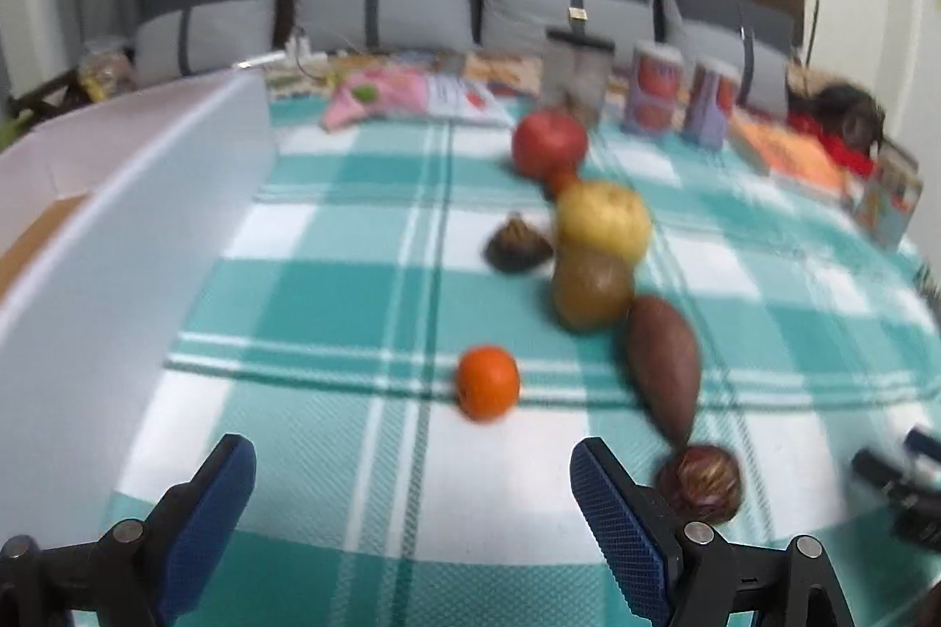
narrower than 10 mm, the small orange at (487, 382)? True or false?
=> False.
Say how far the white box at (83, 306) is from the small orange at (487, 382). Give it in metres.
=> Approx. 0.180 m.
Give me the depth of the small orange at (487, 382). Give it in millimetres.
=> Approx. 181 mm.
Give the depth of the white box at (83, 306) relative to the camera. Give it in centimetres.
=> Approx. 15.2 cm.
